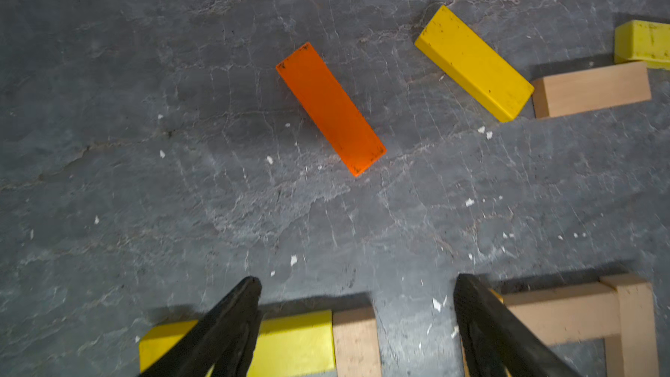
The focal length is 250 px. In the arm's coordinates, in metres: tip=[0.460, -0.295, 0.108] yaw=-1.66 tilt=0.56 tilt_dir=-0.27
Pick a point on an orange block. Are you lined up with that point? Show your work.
Orange block: pixel (305, 73)
Going straight down, the gripper lands at: (344, 238)
Error right in the image ≈ -0.026 m
Error up in the image ≈ 0.105 m
Image right, in the arm's axes = (cos(yaw), sin(yaw)) = (cos(-1.66), sin(-1.66)) = (-0.089, -0.996)
Image up, in the arm's axes = (-sin(yaw), cos(yaw)) = (0.996, -0.089)
Move = error right · image right + error up · image up = -0.026 · (-0.089, -0.996) + 0.105 · (0.996, -0.089) = (0.107, 0.017) m
Target = tip + move = (0.460, -0.295) + (0.107, 0.017) = (0.567, -0.278) m
Distance to move = √(0.107² + 0.017²) = 0.108 m
Lined up (within 0.02 m)? 0.108 ≥ 0.02, so no
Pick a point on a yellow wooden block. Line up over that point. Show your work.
Yellow wooden block: pixel (295, 342)
Going straight down, the gripper lands at: (344, 238)
Error right in the image ≈ -0.032 m
Error up in the image ≈ -0.058 m
Image right, in the arm's axes = (cos(yaw), sin(yaw)) = (cos(-1.66), sin(-1.66)) = (-0.089, -0.996)
Image up, in the arm's axes = (-sin(yaw), cos(yaw)) = (0.996, -0.089)
Move = error right · image right + error up · image up = -0.032 · (-0.089, -0.996) + (-0.058) · (0.996, -0.089) = (-0.055, 0.037) m
Target = tip + move = (0.460, -0.295) + (-0.055, 0.037) = (0.405, -0.258) m
Distance to move = √((-0.055)² + 0.037²) = 0.066 m
Lined up already (within 0.02 m)? 0.066 ≥ 0.02, so no
